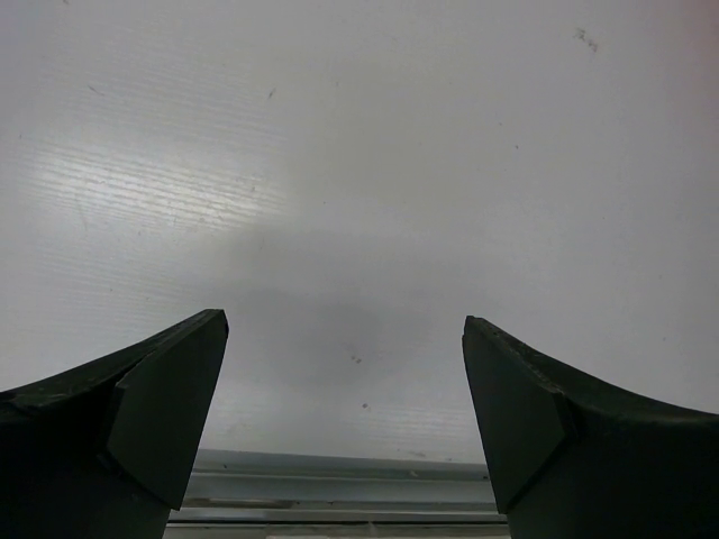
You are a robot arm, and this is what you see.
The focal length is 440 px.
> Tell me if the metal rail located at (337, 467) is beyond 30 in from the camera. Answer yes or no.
No.
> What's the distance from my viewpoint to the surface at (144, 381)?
4 in.
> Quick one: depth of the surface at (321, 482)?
14 in.
